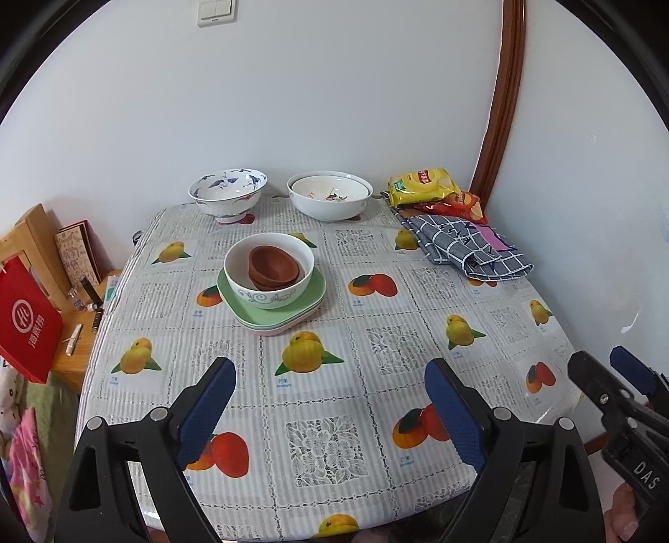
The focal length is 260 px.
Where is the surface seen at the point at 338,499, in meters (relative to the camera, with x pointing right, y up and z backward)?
(0.008, -0.215, -0.201)

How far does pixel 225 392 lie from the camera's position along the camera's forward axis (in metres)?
0.099

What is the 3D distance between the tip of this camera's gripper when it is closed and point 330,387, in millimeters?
184

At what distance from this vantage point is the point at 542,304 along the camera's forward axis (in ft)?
1.434

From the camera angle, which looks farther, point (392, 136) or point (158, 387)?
point (392, 136)

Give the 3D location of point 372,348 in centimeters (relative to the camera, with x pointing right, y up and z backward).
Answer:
(5.7, -7.9, -33.9)

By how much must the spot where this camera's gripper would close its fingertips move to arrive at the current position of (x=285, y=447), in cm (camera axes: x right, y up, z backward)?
(-4.8, -13.5, -10.7)

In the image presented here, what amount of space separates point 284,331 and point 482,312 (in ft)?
1.130

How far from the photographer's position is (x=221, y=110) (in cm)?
46.1

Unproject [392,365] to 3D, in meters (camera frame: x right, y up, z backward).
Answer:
(0.081, -0.098, -0.322)

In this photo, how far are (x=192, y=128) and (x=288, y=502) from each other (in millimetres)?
732

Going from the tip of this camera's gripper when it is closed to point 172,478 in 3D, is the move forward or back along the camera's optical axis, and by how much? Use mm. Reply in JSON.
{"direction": "back", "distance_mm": 87}

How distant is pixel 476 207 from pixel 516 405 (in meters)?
0.498

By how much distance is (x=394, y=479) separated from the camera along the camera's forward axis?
0.218 meters

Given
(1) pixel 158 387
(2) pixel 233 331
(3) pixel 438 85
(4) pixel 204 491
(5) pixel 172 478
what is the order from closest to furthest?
1. (5) pixel 172 478
2. (4) pixel 204 491
3. (1) pixel 158 387
4. (2) pixel 233 331
5. (3) pixel 438 85

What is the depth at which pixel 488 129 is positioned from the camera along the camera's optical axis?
0.587m

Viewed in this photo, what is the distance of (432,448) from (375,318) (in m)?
0.205

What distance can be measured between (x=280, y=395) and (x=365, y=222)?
0.428 meters

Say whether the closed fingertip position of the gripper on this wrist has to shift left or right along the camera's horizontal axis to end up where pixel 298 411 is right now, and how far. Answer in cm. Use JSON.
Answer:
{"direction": "left", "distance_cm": 3.6}

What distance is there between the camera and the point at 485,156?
636 mm

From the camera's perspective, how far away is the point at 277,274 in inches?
14.37

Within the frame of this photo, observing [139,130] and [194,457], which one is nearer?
[194,457]

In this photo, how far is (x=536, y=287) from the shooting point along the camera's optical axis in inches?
22.48

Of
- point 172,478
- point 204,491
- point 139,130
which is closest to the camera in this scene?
point 172,478

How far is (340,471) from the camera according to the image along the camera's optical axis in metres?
0.223

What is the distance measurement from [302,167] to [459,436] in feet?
2.197

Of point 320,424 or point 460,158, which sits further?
point 460,158
